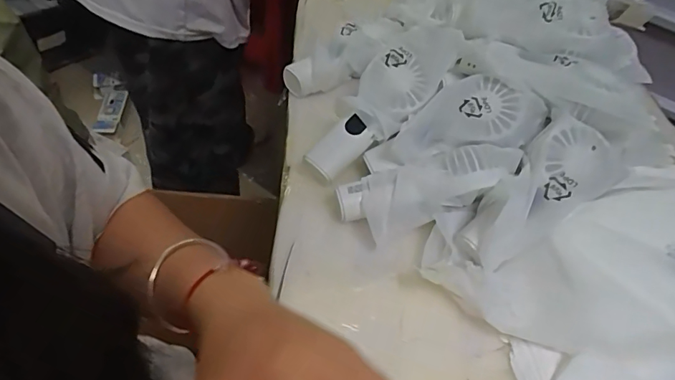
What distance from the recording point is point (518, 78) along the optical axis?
37.5cm

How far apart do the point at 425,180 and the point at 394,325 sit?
0.114 metres

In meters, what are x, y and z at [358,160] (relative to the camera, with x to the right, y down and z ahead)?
(0.019, -0.027, 0.415)

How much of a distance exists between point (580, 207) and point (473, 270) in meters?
0.096

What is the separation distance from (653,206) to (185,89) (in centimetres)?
68.2

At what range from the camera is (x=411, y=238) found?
1.192 feet

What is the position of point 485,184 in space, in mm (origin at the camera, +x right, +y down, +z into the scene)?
(114, -4, 348)

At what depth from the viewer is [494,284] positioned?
326mm

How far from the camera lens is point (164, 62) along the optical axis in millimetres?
738

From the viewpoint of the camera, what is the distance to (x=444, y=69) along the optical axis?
0.406 meters

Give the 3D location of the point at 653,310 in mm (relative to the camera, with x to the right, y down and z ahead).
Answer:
(213, 81, 303)

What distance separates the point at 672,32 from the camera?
0.846 meters

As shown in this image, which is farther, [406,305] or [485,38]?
[485,38]

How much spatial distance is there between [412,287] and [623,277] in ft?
0.480

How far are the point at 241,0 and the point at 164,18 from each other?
0.132 meters

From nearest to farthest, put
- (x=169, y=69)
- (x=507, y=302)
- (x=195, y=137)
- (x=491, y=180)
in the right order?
(x=507, y=302)
(x=491, y=180)
(x=169, y=69)
(x=195, y=137)

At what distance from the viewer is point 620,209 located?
0.341 m

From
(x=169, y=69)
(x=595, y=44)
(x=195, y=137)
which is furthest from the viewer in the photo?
(x=195, y=137)

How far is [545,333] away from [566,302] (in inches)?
1.01

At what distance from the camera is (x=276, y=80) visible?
149.4cm

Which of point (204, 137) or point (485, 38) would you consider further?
point (204, 137)

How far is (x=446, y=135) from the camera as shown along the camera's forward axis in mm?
372
